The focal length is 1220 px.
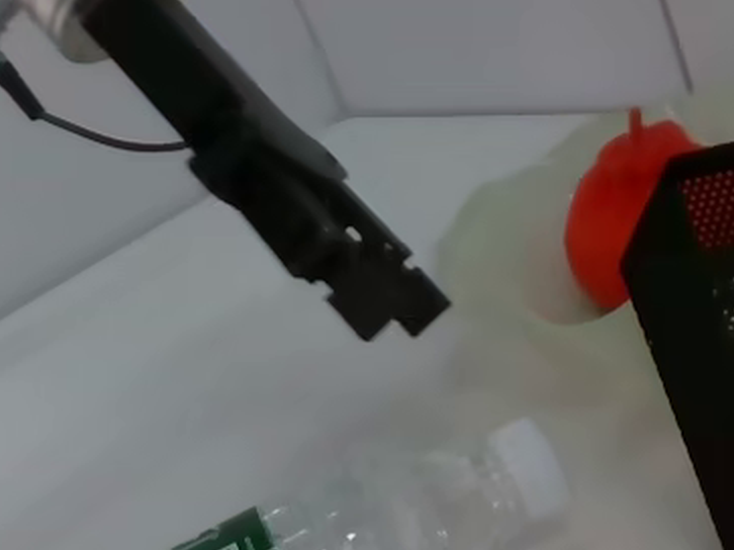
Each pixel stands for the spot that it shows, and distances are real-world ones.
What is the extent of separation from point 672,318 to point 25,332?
642 millimetres

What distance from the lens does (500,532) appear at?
16.95 inches

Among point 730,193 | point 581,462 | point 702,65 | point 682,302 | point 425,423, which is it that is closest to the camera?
point 682,302

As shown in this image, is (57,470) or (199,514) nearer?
(199,514)

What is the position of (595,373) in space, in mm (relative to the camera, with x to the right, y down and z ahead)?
(95, 41, 523)

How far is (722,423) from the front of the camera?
35.5 cm

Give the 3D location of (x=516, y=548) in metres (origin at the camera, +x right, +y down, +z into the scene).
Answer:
(0.052, 0.095, 0.431)

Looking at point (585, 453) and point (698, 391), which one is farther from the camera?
point (585, 453)

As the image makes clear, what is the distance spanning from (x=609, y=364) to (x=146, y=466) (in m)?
0.235

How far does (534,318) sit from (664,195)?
0.164 m

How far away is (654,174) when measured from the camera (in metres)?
0.512

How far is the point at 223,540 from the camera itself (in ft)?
1.297

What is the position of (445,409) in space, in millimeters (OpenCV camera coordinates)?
(35, 59, 542)

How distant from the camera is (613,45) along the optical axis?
777mm

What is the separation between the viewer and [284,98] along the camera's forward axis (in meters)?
1.061

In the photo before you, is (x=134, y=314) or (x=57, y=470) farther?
(x=134, y=314)

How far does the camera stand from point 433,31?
0.916m

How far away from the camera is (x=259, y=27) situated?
103.7cm

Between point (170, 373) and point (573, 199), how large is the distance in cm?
27.7

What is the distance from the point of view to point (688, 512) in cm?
41.5

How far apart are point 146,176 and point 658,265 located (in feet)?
2.387

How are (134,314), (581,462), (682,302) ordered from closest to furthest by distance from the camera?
1. (682,302)
2. (581,462)
3. (134,314)

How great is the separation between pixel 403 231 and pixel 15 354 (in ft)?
0.974
